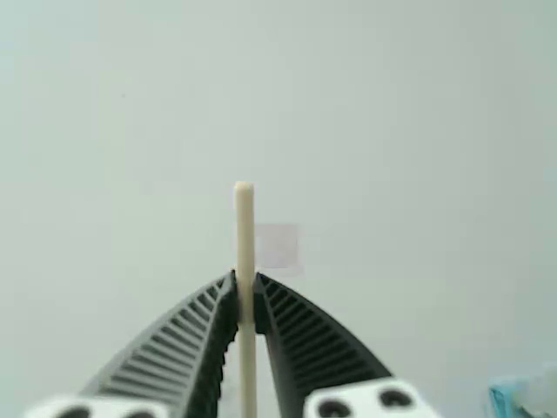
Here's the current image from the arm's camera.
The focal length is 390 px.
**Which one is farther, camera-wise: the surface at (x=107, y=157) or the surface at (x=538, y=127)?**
surface at (x=538, y=127)

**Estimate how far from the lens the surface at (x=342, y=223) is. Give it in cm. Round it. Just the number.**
54

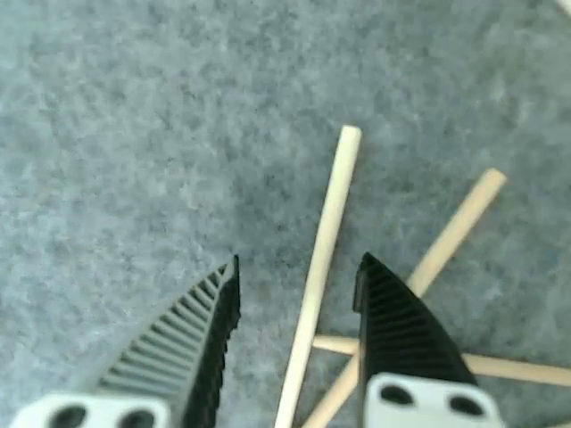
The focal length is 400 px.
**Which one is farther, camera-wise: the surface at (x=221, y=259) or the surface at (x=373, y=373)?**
surface at (x=221, y=259)

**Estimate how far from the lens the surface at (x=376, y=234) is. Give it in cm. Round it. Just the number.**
14

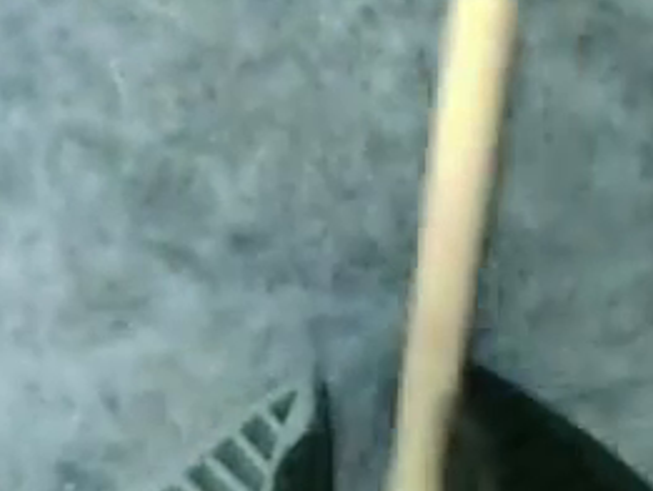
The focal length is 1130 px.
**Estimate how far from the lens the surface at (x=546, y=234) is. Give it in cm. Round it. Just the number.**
11

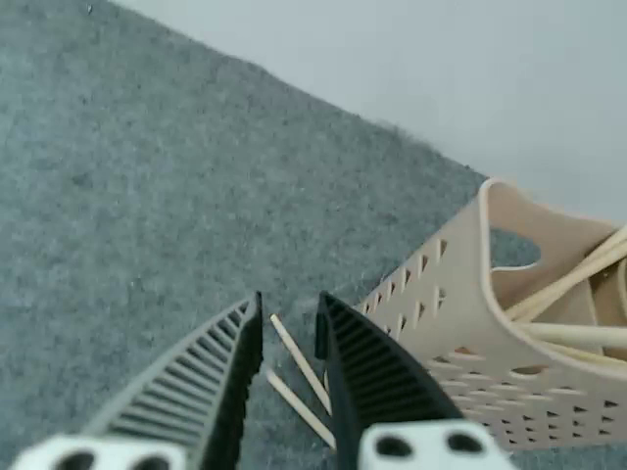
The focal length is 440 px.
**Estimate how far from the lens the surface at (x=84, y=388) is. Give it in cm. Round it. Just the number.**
23

